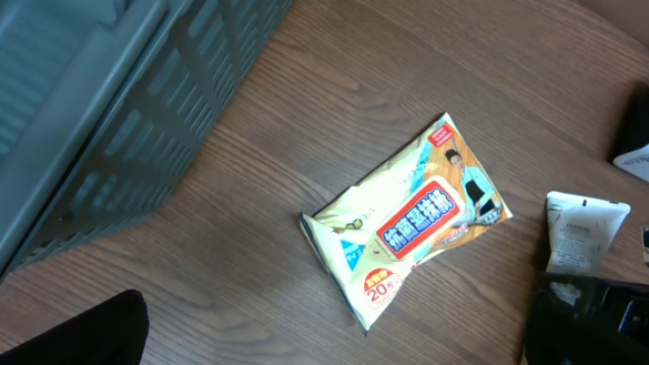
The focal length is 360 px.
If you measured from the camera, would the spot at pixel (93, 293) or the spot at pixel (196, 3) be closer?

The spot at pixel (196, 3).

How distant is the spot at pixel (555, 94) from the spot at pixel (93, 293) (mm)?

566 millimetres.

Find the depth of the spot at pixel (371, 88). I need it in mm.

412 millimetres.

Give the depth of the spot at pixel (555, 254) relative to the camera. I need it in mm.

386 millimetres.

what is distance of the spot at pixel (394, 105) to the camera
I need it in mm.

413 millimetres.

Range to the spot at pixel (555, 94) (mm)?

437 millimetres.

